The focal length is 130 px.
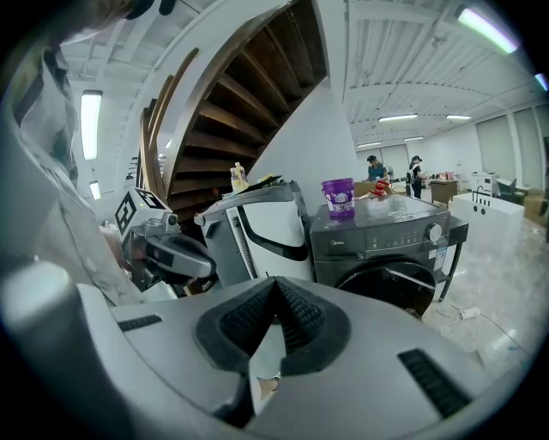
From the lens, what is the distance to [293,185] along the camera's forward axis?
1555 millimetres

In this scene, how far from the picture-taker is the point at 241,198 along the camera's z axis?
29.85 inches

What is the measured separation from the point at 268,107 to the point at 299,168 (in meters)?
0.967

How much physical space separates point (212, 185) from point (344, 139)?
6.625 ft

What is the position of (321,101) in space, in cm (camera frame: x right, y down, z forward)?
(65.9, -171.4, 148.6)

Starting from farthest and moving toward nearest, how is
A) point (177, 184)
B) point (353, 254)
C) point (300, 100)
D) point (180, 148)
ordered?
point (300, 100) > point (177, 184) > point (180, 148) > point (353, 254)

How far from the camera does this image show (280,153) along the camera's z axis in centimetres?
187.5

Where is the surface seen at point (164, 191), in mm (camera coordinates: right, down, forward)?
(-1186, -273, 1094)

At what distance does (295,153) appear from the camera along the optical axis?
5.968 feet

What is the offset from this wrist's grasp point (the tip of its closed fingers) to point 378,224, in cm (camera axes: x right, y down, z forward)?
(38.0, -2.5, 29.5)

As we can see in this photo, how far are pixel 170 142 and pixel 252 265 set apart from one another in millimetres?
1375

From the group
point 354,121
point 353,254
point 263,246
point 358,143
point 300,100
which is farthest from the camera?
point 358,143

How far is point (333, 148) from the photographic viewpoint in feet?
5.484

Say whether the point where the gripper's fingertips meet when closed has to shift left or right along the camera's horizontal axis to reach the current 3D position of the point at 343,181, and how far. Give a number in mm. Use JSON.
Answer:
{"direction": "right", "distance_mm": 331}

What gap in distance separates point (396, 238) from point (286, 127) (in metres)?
1.999

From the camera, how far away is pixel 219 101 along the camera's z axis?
903 mm

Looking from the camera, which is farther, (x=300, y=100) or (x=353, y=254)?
(x=300, y=100)

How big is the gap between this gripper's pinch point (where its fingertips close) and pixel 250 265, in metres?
0.743

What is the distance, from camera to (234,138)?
4.748 ft

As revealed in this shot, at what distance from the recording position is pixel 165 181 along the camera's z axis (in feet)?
3.418

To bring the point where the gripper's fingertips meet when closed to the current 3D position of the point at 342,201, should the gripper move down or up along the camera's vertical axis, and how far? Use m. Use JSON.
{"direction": "up", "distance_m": 0.131}

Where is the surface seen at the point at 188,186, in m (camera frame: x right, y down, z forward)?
(-1.064, -0.373, 1.353)

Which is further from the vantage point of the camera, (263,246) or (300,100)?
(300,100)

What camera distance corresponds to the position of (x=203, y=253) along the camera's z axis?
17.6cm

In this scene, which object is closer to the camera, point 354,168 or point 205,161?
point 205,161

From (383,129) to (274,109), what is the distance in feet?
15.062

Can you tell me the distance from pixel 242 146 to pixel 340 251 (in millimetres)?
1774
